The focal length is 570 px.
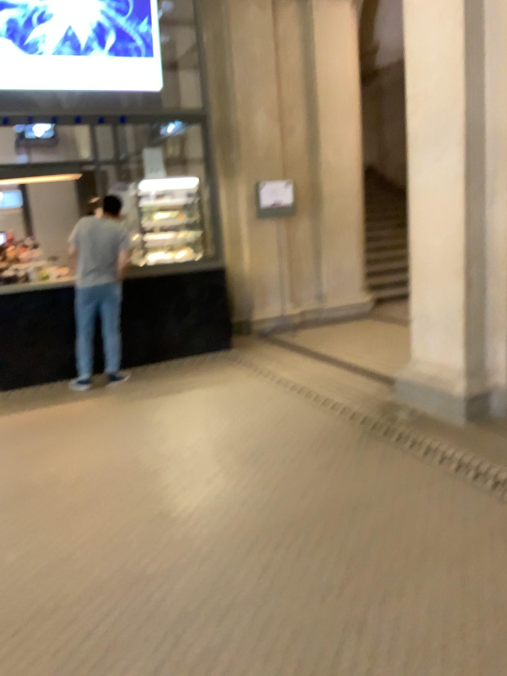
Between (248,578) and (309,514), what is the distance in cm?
55

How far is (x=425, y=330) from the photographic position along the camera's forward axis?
13.4 feet

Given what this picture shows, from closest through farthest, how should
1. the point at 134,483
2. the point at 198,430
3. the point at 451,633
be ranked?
the point at 451,633 → the point at 134,483 → the point at 198,430

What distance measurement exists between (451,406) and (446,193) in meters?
1.43

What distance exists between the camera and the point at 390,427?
3.80 m

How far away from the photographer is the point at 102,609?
2.21 metres

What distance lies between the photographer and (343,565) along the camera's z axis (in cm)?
238

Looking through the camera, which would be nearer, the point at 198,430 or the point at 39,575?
the point at 39,575

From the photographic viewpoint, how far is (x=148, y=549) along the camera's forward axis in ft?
8.52

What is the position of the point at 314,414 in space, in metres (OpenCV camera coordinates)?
(0.44, 0.57, 4.16)

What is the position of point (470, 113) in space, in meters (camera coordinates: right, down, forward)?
(1.35, -1.39, 3.56)

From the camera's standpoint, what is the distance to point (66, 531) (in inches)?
111

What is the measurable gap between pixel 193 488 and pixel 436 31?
10.1ft

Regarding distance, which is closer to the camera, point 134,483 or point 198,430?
point 134,483

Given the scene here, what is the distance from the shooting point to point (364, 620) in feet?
6.72

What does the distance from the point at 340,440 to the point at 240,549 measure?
1.29m

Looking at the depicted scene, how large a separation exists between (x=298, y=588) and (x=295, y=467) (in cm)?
110

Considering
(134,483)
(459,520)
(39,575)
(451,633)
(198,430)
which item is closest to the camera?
(451,633)

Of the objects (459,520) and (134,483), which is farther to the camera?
(134,483)

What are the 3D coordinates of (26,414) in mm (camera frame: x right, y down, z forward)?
(-1867, 643, 4660)

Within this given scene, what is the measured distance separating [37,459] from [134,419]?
821mm

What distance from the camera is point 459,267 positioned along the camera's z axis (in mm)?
3715

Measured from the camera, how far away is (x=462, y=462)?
10.5ft
